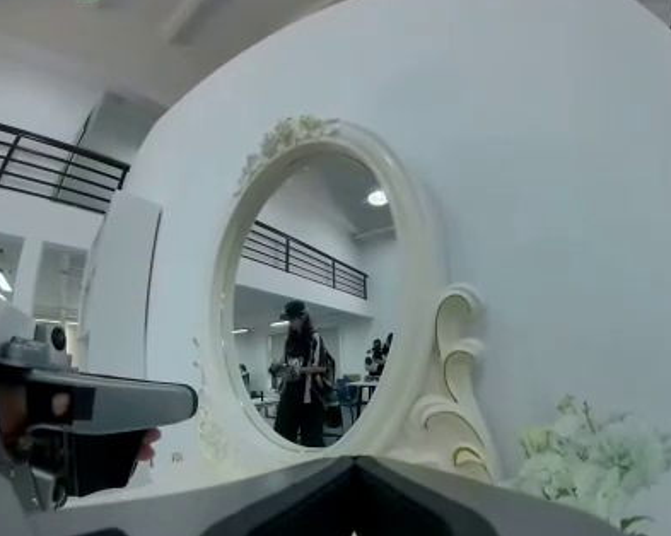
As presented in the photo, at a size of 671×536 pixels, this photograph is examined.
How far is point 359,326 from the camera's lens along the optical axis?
1.236 ft

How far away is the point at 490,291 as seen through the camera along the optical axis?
10.67 inches

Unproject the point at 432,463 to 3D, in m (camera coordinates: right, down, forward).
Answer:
(0.109, 0.216, 0.223)

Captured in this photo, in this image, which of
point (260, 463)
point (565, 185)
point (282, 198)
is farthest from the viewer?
point (282, 198)

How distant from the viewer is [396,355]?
0.286 metres

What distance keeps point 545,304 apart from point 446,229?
5.99 inches

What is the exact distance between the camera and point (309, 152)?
1.705ft

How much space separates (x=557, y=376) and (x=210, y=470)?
69.6 centimetres

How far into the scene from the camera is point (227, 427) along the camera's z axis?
44.6 cm

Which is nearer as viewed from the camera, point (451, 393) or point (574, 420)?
point (574, 420)

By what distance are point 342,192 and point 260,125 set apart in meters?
0.455

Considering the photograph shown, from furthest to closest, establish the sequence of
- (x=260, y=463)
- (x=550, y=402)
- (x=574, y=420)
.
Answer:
(x=260, y=463)
(x=550, y=402)
(x=574, y=420)

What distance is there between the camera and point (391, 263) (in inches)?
14.31

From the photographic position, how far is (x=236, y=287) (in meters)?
0.601

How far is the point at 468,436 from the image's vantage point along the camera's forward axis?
214mm

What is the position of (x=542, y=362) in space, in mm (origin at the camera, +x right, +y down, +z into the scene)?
(224, 92, 216)

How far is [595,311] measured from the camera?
202 millimetres

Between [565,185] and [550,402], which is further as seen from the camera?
[565,185]

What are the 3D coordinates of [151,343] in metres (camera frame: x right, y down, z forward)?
(-0.779, 0.282, 0.930)

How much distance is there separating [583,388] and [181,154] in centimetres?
165.7

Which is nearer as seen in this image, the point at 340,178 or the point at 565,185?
the point at 565,185

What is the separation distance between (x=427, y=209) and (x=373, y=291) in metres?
0.138

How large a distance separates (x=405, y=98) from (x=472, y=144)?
174 mm
